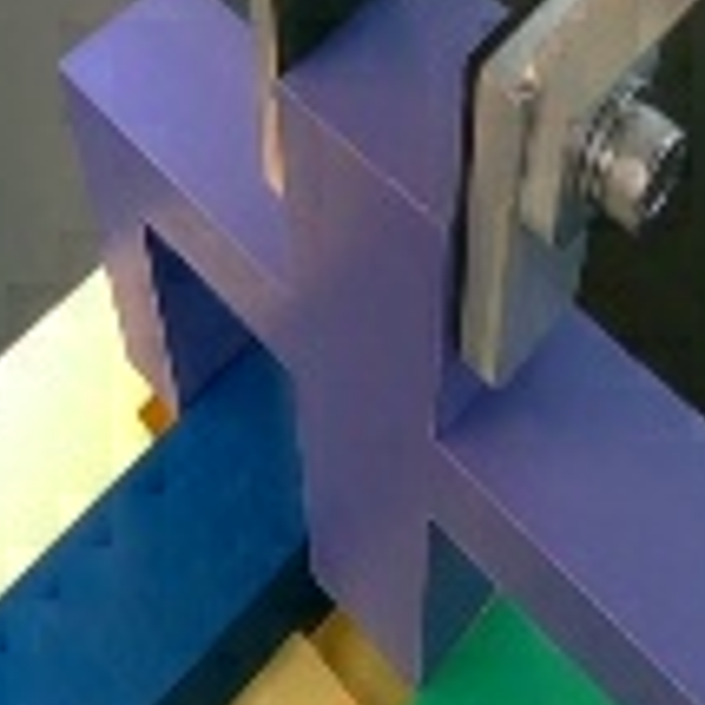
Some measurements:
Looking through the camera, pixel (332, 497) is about 19.0 centimeters away.
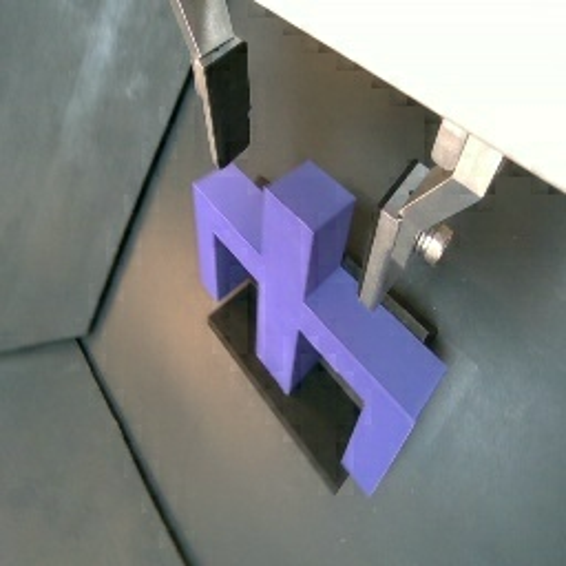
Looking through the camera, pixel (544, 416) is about 17.6 centimeters away.
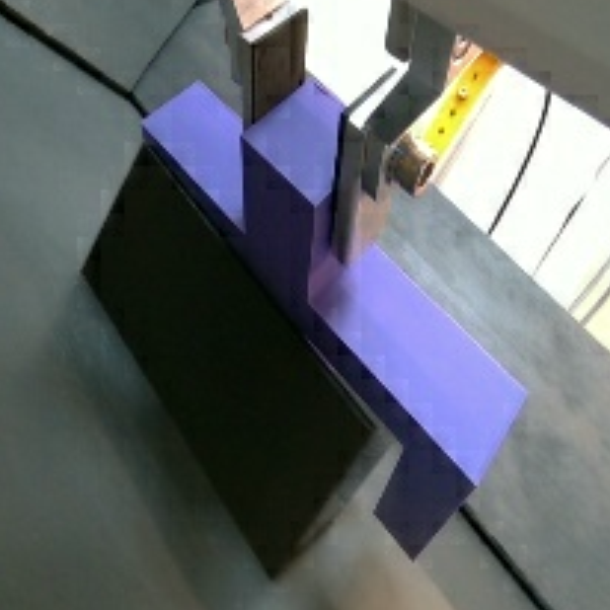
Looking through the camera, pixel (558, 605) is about 31.9 centimeters away.
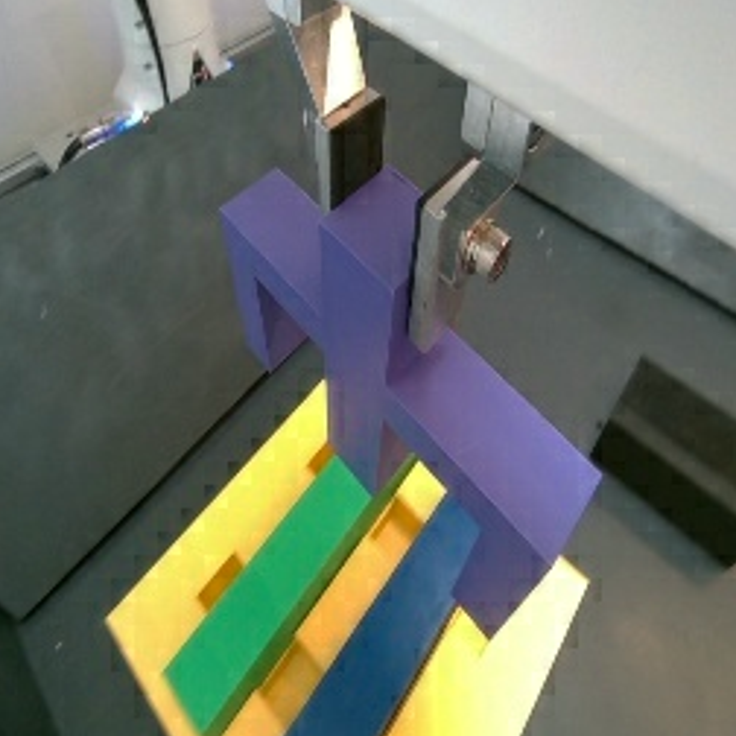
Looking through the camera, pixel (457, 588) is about 19.0 centimeters away.
